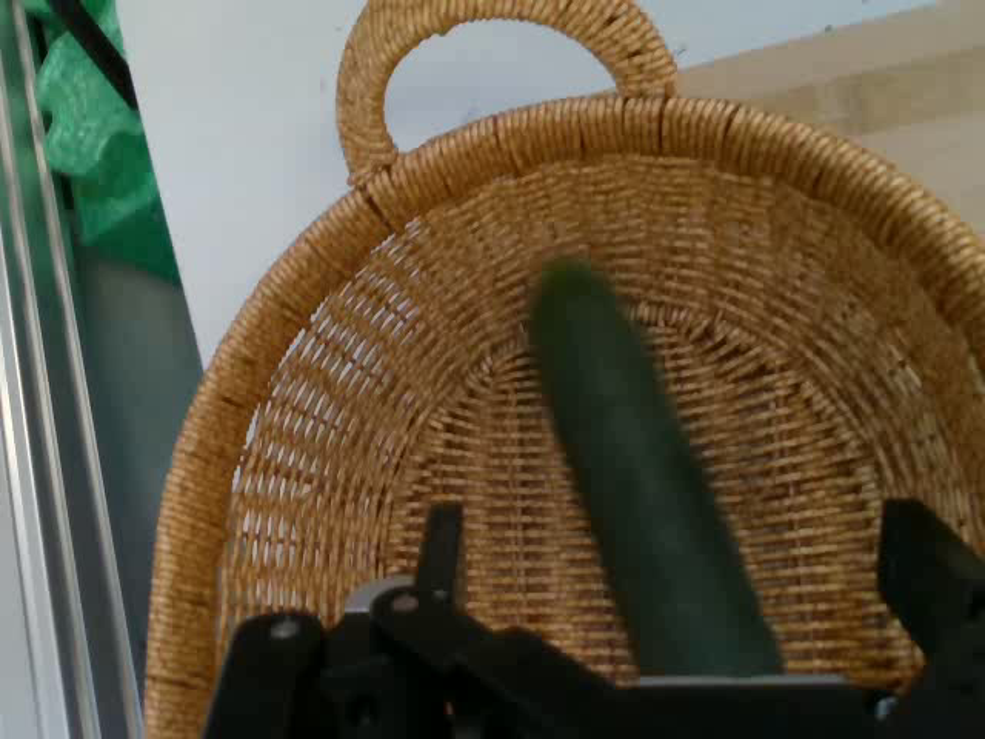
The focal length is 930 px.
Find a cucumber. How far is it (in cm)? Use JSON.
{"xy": [671, 561], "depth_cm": 25.9}
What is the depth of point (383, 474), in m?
0.345
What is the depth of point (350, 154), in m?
0.295
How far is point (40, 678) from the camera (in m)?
0.481
